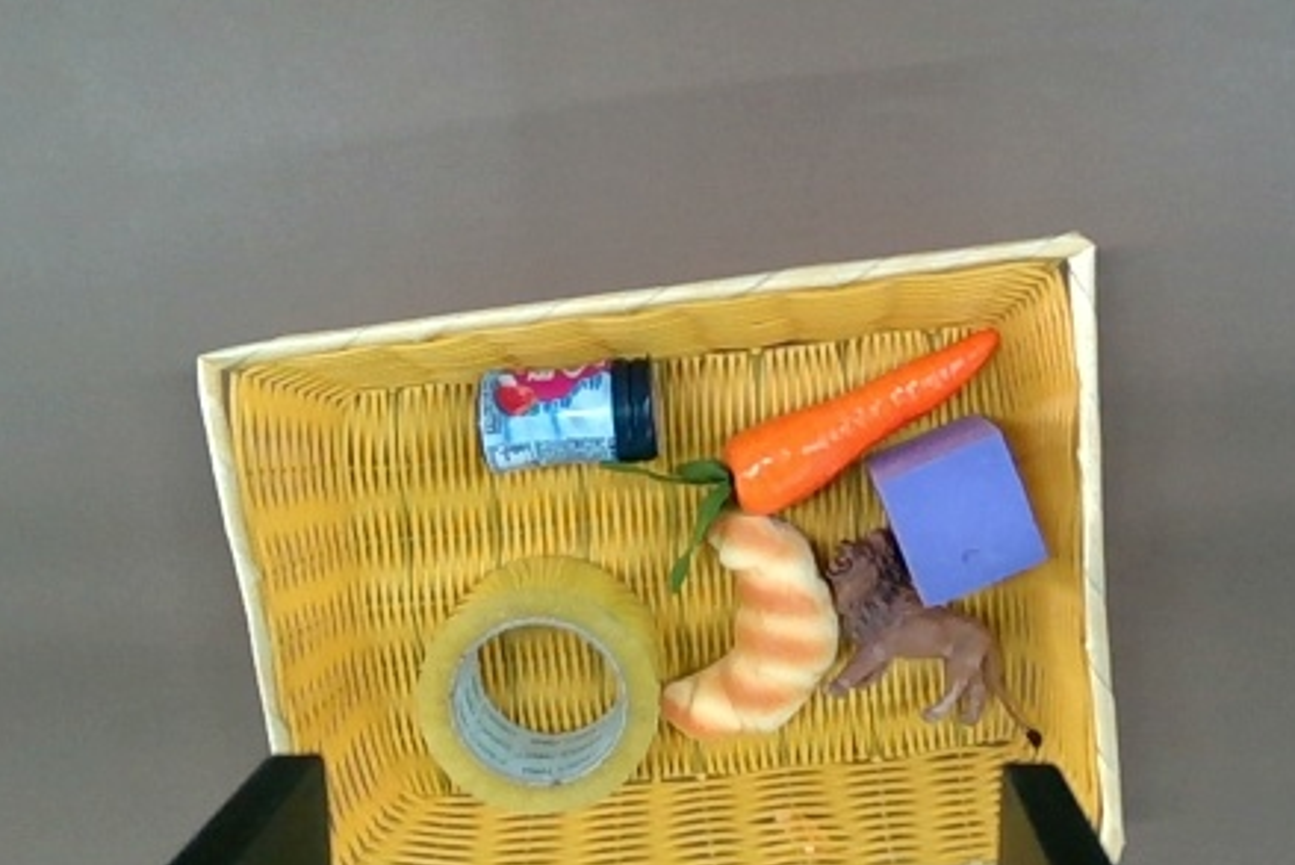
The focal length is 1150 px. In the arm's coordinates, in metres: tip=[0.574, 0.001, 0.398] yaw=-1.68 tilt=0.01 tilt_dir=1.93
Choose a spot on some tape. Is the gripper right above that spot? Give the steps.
Tape: pixel (523, 769)
Going straight down, the gripper lands at: (728, 399)
Gap right in the picture: about -0.099 m
Gap up in the picture: about -0.171 m
Picture right, in the arm's axes = (cos(yaw), sin(yaw)) = (cos(-1.68), sin(-1.68)) = (-0.109, -0.994)
Picture up, in the arm's axes = (-sin(yaw), cos(yaw)) = (0.994, -0.109)
Move = gap right * picture right + gap up * picture up = -0.099 * (-0.109, -0.994) + (-0.171) * (0.994, -0.109) = (-0.159, 0.117) m
New position = tip + move = (0.574, 0.001) + (-0.159, 0.117) = (0.415, 0.118) m
Length of the move = sqrt((-0.159)^2 + 0.117^2) = 0.197 m
Lined up (within 0.02 m)? 0.197 >= 0.02, so no
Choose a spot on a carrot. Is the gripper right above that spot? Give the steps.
Carrot: pixel (792, 456)
Going straight down, the gripper lands at: (728, 399)
Gap right in the picture: about 0.030 m
Gap up in the picture: about -0.022 m
Picture right, in the arm's axes = (cos(yaw), sin(yaw)) = (cos(-1.68), sin(-1.68)) = (-0.109, -0.994)
Picture up, in the arm's axes = (-sin(yaw), cos(yaw)) = (0.994, -0.109)
Move = gap right * picture right + gap up * picture up = 0.030 * (-0.109, -0.994) + (-0.022) * (0.994, -0.109) = (-0.025, -0.027) m
New position = tip + move = (0.574, 0.001) + (-0.025, -0.027) = (0.549, -0.026) m
Length of the move = sqrt((-0.025)^2 + (-0.027)^2) = 0.037 m
Lined up (within 0.02 m)? 0.037 >= 0.02, so no
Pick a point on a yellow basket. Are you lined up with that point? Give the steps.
Yellow basket: pixel (361, 494)
Going straight down, the gripper lands at: (728, 399)
Gap right in the picture: about -0.180 m
Gap up in the picture: about -0.044 m
Picture right, in the arm's axes = (cos(yaw), sin(yaw)) = (cos(-1.68), sin(-1.68)) = (-0.109, -0.994)
Picture up, in the arm's axes = (-sin(yaw), cos(yaw)) = (0.994, -0.109)
Move = gap right * picture right + gap up * picture up = -0.180 * (-0.109, -0.994) + (-0.044) * (0.994, -0.109) = (-0.024, 0.184) m
New position = tip + move = (0.574, 0.001) + (-0.024, 0.184) = (0.550, 0.185) m
Length of the move = sqrt((-0.024)^2 + 0.184^2) = 0.186 m
Lined up (within 0.02 m)? 0.186 >= 0.02, so no
